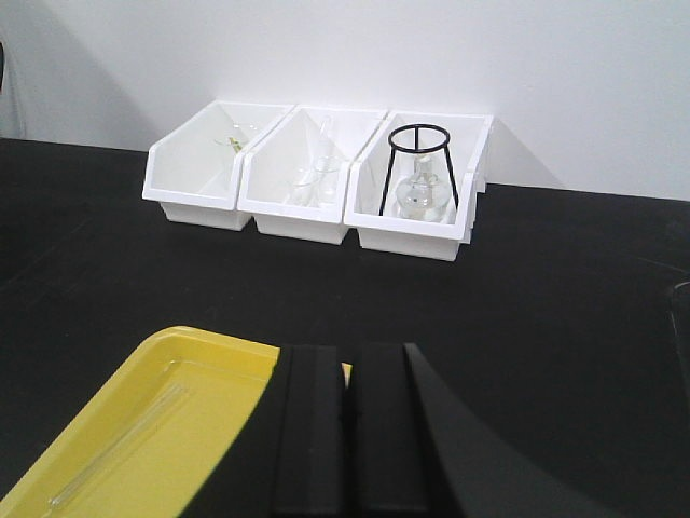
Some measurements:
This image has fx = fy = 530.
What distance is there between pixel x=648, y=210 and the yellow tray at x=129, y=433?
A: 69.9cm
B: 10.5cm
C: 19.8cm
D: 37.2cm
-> A: 69.9cm
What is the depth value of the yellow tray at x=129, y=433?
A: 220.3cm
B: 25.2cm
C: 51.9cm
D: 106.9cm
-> C: 51.9cm
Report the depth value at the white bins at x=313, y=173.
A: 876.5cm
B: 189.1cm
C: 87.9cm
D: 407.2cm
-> C: 87.9cm
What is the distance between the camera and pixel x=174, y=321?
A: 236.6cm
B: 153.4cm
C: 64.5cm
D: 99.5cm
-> C: 64.5cm
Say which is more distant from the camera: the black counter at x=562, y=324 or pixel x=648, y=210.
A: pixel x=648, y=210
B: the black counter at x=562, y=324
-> A: pixel x=648, y=210
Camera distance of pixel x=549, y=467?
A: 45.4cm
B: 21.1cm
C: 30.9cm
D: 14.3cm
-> A: 45.4cm
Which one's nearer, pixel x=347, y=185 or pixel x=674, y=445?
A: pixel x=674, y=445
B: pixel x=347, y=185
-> A: pixel x=674, y=445
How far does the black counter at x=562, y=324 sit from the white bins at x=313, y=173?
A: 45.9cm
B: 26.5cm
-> A: 45.9cm
